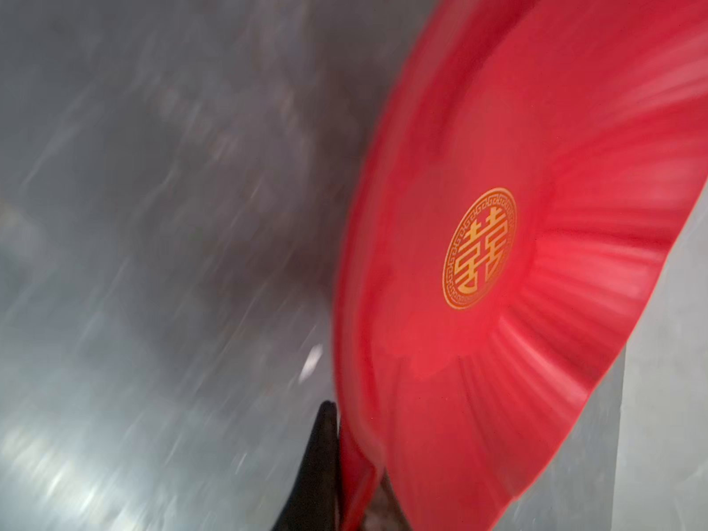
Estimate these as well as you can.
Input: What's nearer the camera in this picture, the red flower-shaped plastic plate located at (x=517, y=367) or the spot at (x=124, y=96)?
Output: Looks like the spot at (x=124, y=96).
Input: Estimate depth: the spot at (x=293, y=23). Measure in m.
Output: Looks like 0.093 m.
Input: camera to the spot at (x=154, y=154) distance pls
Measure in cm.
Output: 8.1 cm or so.
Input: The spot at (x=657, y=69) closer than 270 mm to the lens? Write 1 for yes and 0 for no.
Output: 1
